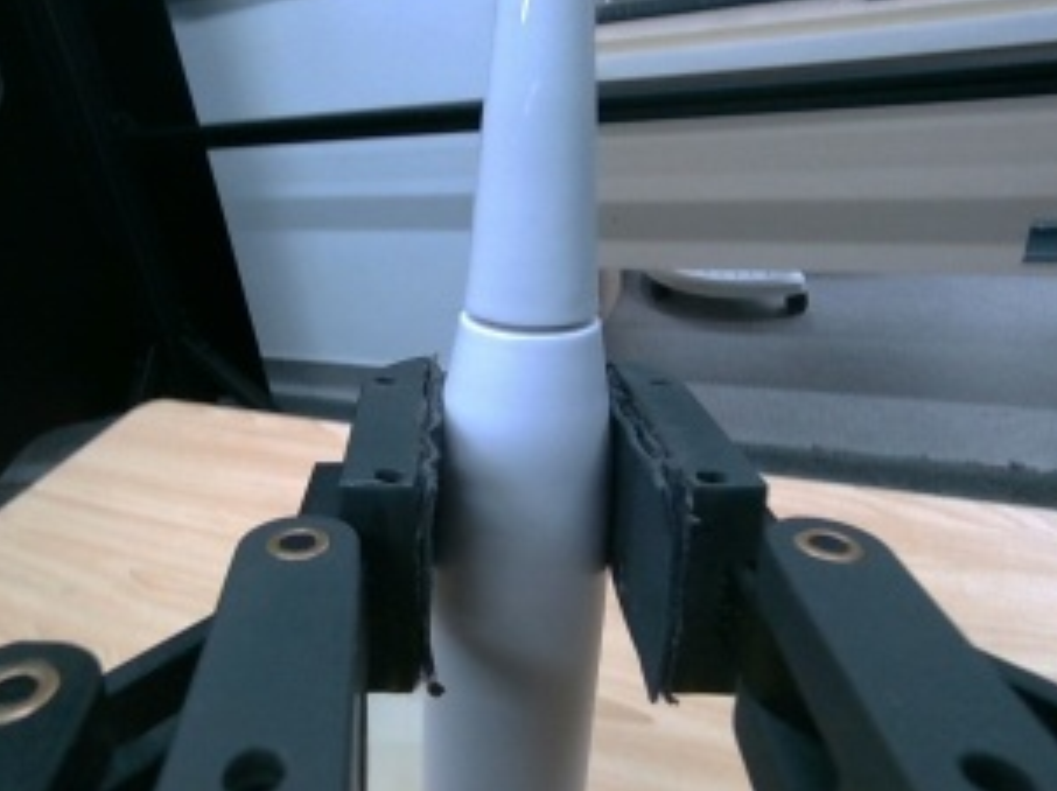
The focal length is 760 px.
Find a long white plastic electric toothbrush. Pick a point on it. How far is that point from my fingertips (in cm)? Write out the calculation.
Where the fingertips would meet: at (510, 418), depth ≈ 11.2 cm
Long white plastic electric toothbrush: at (519, 554), depth ≈ 9.2 cm
Ahead = object depth - fingertip depth = 9.2 - 11.2 = -2.0 cm
Right of the fingertips ≈ 0.0 cm
Down from the fingertips ≈ 1.5 cm
Total distance = √(ahead² + right² + down²) = √((-2.0)² + 0.0² + 1.5²) = 2.5 cm
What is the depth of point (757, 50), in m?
1.134
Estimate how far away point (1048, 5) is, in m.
0.961
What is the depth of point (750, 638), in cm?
7.2
